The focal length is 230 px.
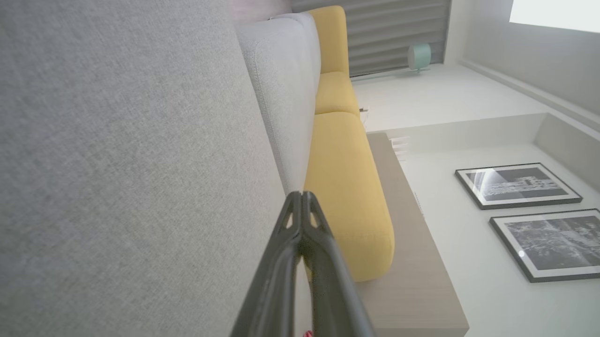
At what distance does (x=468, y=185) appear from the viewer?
160.9cm

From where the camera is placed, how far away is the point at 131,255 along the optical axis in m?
0.137

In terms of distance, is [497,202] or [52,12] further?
[497,202]

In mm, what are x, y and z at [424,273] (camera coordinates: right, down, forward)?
(511, 390, 926)

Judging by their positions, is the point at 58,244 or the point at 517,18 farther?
the point at 517,18

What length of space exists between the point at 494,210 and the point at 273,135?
159.2cm

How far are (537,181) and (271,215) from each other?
2.068m

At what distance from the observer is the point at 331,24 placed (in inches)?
96.05

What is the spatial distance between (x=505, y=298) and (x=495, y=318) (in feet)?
0.405

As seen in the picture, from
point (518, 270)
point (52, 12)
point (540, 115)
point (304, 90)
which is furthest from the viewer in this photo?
point (540, 115)

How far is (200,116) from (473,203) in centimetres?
181.9

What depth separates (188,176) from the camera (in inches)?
7.47

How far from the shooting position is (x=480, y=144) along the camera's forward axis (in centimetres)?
195.8

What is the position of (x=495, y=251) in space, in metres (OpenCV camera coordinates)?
(1.076, 0.400, 1.217)

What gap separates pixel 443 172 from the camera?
1813 millimetres

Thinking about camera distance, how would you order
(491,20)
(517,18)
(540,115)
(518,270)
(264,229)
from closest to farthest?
(264,229)
(518,270)
(540,115)
(517,18)
(491,20)

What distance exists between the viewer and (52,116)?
102 millimetres

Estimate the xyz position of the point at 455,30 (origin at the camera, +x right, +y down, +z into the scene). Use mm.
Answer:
(2163, -2067, 3075)

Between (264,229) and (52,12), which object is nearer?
(52,12)

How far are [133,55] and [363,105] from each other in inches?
101.84

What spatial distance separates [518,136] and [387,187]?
1507 mm

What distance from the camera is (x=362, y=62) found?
3.447 metres

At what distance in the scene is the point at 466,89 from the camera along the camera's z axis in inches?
93.77
